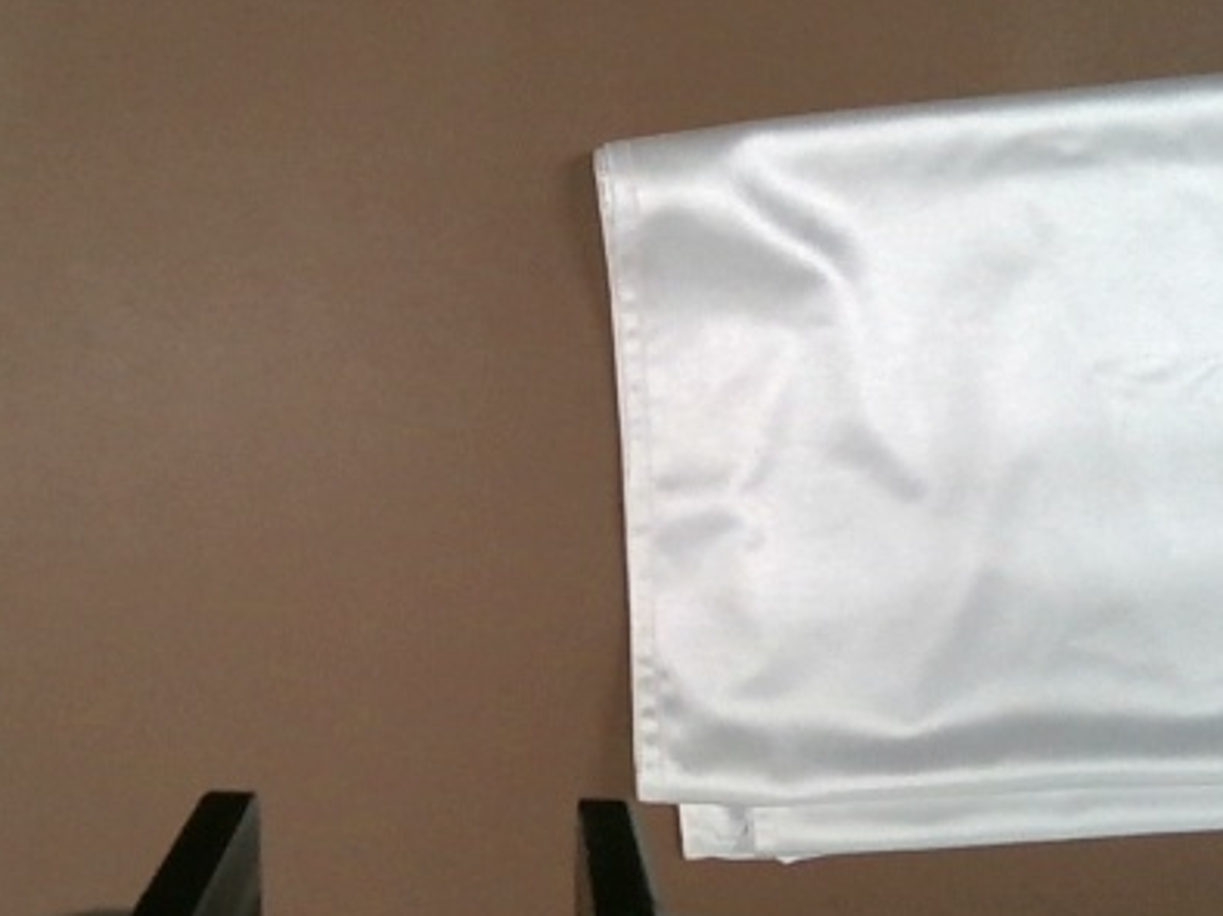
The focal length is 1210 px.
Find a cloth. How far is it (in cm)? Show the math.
Location: (1050, 414)
Opposite edges: (1033, 99), (1082, 836)
Apparent size = √((1082 - 1033)² + (836 - 99)²) = 739 px
True size ≈ 35.0 cm
Depth = focal length · true size / apparent size = 1210 · 35.0 / 739 = 57.3 cm
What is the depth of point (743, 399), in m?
0.578
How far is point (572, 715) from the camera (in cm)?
59.0
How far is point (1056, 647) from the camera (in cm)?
57.0
